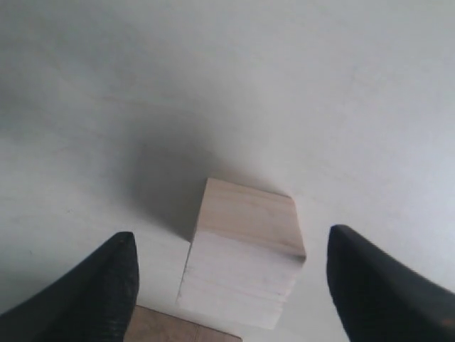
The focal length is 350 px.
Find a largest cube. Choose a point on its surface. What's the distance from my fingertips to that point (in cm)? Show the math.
Where the fingertips would meet: pixel (230, 256), depth ~ 12.0 cm
Largest cube: pixel (247, 256), depth ~ 12.4 cm
Ahead = object depth - fingertip depth = 12.4 - 12.0 = 0.4 cm
Right of the fingertips ~ 0.6 cm
Down from the fingertips ~ 0.1 cm
Distance = sqrt(ahead**2 + right**2 + down**2) = sqrt(0.4**2 + 0.6**2 + 0.1**2) = 0.7 cm
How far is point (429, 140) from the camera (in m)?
0.143
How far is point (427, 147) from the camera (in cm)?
14.5
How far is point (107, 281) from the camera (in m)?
0.094
